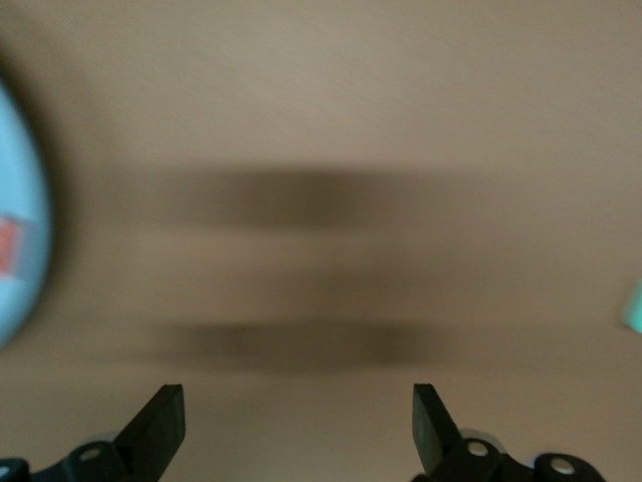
[request] In the image, to point at the blue plate at (25, 211), up or down for the end effector?
[reply] up
[request] What is the projected distance from the fingertips to the blue plate at (25, 211) along the approach direction (centimeters)? A rough figure will do.
[reply] 2 cm
